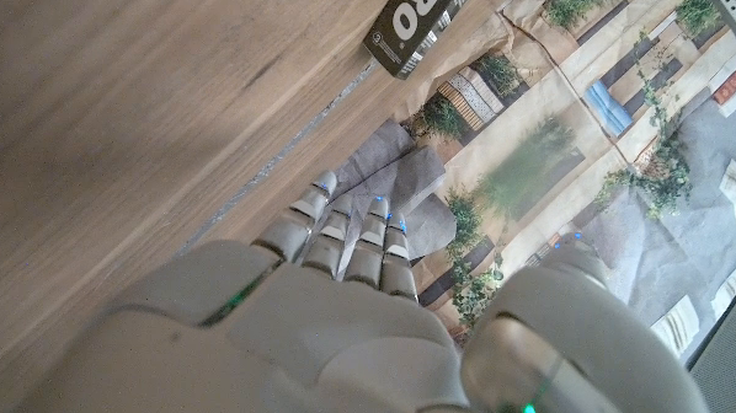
Does the gap between the lens and the spot at pixel <197, 33> exceed 60 millimetres? Answer yes or no. Answer: Yes.
Order the spot at pixel <251, 129> and the spot at pixel <556, 105> by distance to the camera: which is closest? Answer: spot at pixel <251, 129>
The spot at pixel <454, 48> is how far from the camera? Give it in mm. Answer: 557
Give the depth of the spot at pixel <122, 78> relative to the camera. Give it in mm. Answer: 124
Find the depth of the spot at pixel <526, 38>. Give it in mm. Answer: 615
how far between the spot at pixel <122, 78> and the spot at pixel <472, 282>
Give it in mm. Answer: 563
